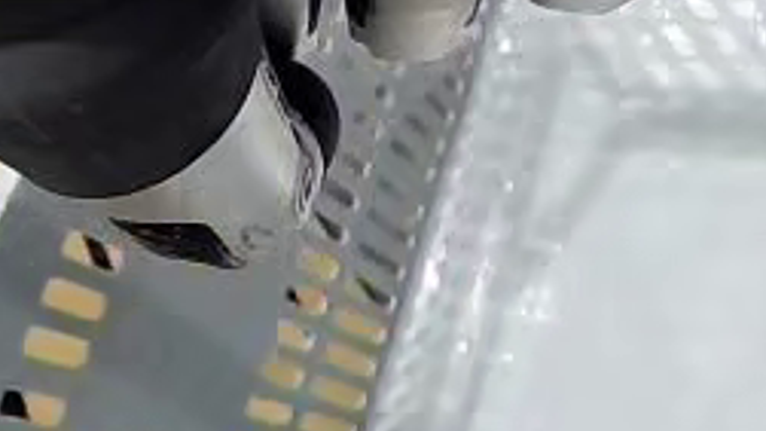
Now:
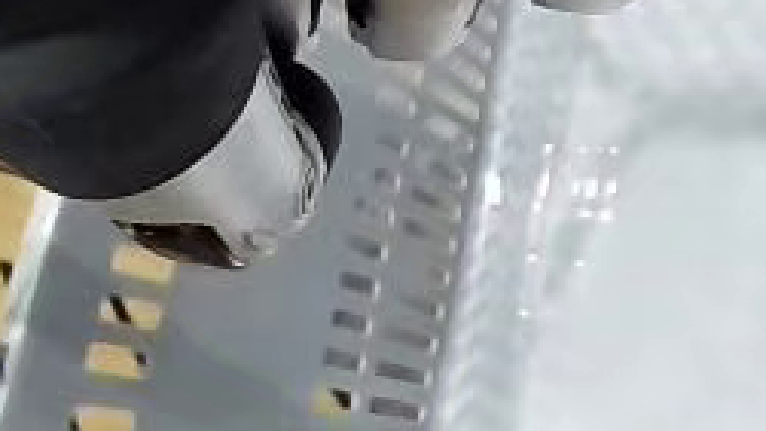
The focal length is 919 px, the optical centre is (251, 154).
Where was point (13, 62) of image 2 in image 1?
on the gripper
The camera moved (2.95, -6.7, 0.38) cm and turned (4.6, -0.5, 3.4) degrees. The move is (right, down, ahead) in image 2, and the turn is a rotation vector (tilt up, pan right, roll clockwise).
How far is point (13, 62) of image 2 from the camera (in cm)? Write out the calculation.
Match in image 1: it moves with the camera, so can't triangulate
Depth ≈ 6.9 cm
